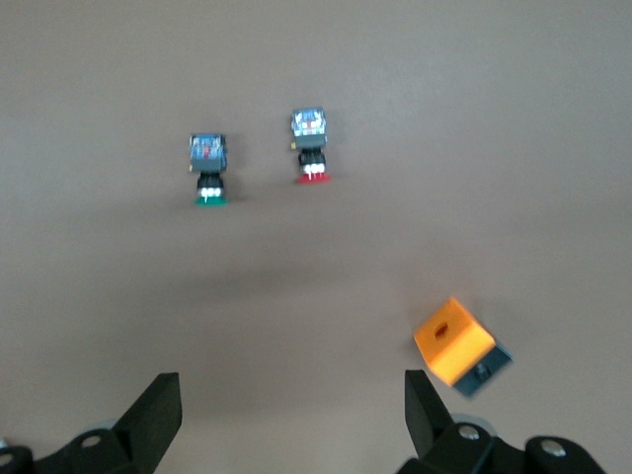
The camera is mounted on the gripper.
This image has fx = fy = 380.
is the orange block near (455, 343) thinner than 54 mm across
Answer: no
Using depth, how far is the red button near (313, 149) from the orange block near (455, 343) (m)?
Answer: 0.263
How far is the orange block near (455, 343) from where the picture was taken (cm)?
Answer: 41.6
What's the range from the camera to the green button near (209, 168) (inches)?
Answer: 16.5
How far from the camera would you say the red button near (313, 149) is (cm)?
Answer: 42.0
